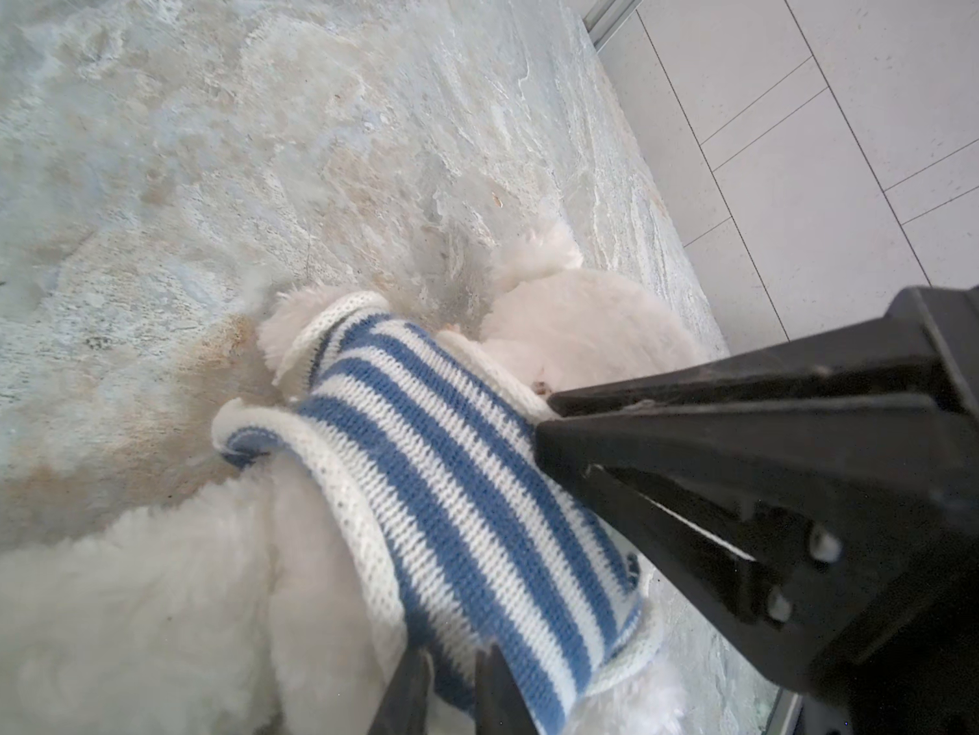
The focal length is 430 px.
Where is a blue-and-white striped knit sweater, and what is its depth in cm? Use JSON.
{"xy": [500, 564], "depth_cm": 10.5}
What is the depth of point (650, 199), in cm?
52.0
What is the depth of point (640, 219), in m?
0.48
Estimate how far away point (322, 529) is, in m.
0.10
